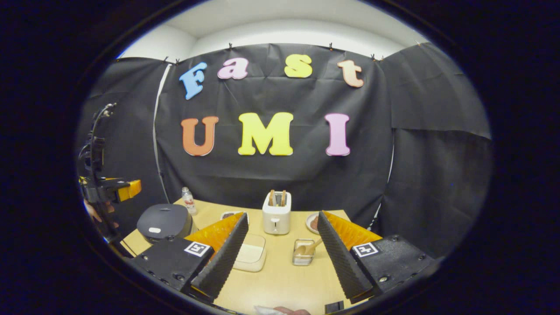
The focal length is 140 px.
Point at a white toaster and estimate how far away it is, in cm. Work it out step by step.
Position in the image: (276, 214)
Edges: (262, 211), (290, 213)
Apparent span = √((290 − 262)² + (213 − 211)²) = 28 px
Actual span ≈ 11.9 cm
Depth = focal length × actual span ÷ apparent span = 140 × 11.9 ÷ 28 = 59.5 cm
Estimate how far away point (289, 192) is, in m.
0.917
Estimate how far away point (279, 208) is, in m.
0.593
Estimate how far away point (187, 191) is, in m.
0.644
